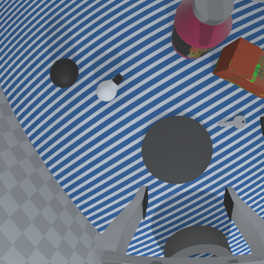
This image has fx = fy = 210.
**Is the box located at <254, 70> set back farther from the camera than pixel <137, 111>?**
no

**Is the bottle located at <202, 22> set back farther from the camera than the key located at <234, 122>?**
no

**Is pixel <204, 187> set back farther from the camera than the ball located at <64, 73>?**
yes

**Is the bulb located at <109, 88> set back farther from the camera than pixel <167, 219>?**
no

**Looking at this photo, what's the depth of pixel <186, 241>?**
roughly 27.7 cm

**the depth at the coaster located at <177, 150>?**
roughly 28.0 cm

